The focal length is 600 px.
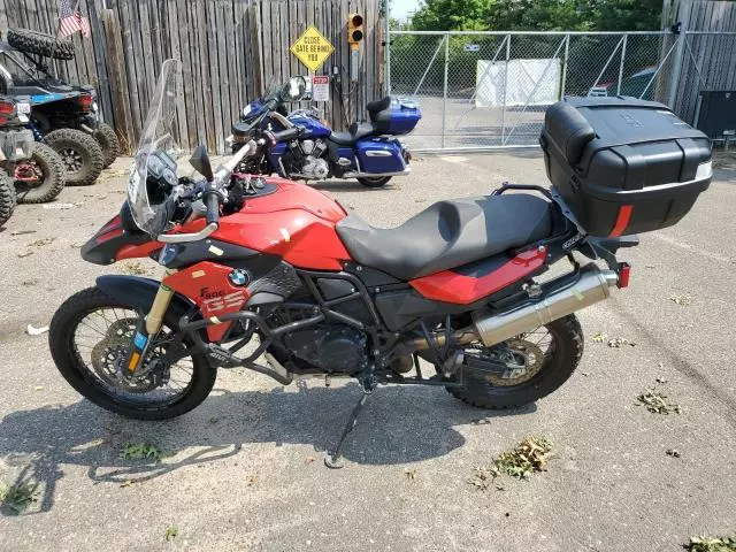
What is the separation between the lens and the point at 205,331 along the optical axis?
112 inches

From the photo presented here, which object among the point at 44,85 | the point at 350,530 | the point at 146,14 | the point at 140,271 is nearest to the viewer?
the point at 350,530

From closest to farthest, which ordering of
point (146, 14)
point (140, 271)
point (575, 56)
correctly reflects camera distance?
1. point (140, 271)
2. point (146, 14)
3. point (575, 56)

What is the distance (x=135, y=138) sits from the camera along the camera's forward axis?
10914 millimetres

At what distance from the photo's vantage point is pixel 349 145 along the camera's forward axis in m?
8.20

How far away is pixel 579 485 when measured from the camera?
2.77m

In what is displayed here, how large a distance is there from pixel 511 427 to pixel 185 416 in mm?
1765

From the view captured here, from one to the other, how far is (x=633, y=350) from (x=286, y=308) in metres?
2.45

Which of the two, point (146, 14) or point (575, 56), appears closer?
point (146, 14)

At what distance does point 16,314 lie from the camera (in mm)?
4473

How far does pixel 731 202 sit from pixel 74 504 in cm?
816

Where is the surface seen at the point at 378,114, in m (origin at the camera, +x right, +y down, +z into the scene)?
(0.15, -2.17, 8.05)

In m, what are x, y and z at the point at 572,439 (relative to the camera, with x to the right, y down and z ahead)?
(1.05, 0.84, 3.07)

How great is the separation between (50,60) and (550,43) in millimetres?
15542

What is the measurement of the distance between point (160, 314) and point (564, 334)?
6.52 feet

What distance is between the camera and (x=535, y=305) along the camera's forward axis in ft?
9.01

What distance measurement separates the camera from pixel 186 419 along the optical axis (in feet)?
10.7

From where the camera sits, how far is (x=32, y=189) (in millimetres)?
7555

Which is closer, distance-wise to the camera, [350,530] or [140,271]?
[350,530]

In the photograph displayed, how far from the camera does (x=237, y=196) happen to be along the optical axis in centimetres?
270

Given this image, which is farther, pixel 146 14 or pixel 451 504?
pixel 146 14

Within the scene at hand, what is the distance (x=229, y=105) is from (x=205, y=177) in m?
9.00

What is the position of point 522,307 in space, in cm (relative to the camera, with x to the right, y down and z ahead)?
(71, 15, 276)
